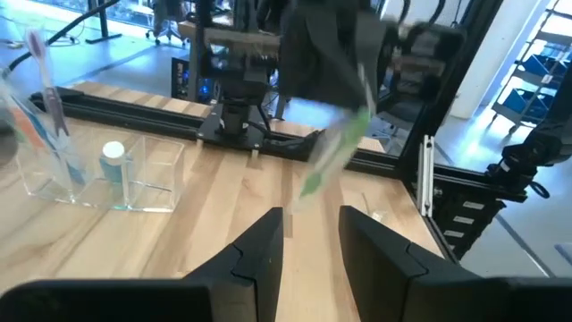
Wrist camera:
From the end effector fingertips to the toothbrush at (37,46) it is 14.5 in.
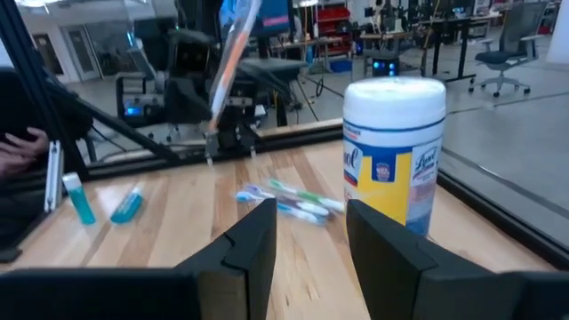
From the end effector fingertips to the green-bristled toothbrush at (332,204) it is 14.9 in.
